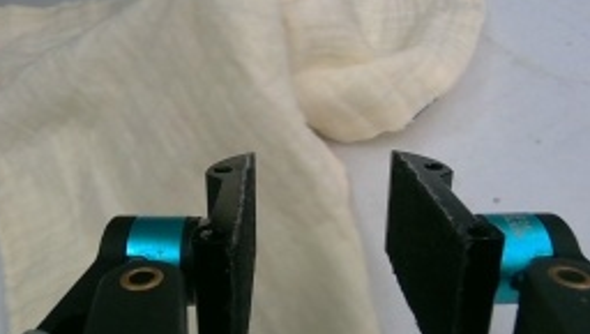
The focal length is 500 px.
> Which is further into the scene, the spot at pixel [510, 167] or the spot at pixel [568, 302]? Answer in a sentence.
The spot at pixel [510, 167] is the more distant one.
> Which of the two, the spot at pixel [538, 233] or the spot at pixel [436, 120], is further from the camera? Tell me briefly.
the spot at pixel [436, 120]
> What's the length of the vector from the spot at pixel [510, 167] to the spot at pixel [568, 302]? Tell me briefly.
Around 13.8 cm, point to point.
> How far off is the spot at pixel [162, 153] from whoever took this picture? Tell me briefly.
Roughly 20.5 cm from the viewpoint.
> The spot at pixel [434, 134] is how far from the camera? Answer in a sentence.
Its depth is about 20.6 cm.
